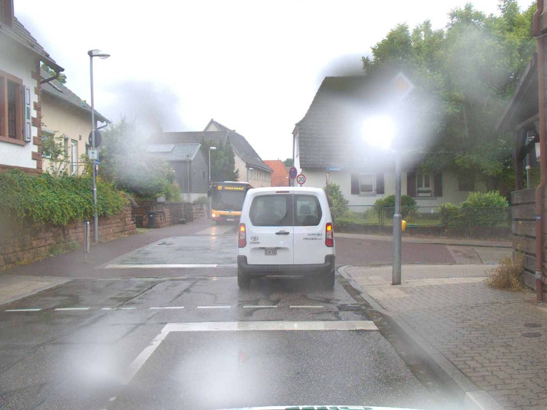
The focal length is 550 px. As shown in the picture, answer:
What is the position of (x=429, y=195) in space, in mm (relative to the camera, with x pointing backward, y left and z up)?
(-34132, -9760, 576)

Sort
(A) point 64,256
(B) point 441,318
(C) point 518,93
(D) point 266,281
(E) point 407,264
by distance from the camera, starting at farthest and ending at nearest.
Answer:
(A) point 64,256, (E) point 407,264, (D) point 266,281, (C) point 518,93, (B) point 441,318

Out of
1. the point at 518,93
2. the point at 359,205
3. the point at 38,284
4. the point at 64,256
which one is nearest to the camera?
the point at 518,93

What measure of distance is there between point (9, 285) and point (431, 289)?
26.3 ft

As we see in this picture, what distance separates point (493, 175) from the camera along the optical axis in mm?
30841

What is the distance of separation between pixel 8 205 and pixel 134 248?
5.06m

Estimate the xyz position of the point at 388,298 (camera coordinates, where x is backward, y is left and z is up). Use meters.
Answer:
(-8.76, -1.83, -1.43)

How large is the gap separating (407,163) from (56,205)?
23.2 metres

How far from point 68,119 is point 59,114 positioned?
1308 millimetres

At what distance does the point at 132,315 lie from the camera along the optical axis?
7.91 m

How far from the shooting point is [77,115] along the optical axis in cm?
3234

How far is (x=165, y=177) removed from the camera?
1503 inches

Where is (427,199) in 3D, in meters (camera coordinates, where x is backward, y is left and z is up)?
(-34.11, -9.66, 0.35)

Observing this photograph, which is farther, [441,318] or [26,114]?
[26,114]

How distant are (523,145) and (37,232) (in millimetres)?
11999

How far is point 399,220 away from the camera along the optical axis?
29.3 meters

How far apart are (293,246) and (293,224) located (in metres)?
0.37

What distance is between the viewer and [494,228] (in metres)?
22.6

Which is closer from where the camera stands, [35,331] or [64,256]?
[35,331]

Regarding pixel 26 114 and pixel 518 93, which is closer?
pixel 518 93

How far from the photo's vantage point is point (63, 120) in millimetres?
30260

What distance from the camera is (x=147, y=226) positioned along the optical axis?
31.3 metres

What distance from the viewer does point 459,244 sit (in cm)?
2121
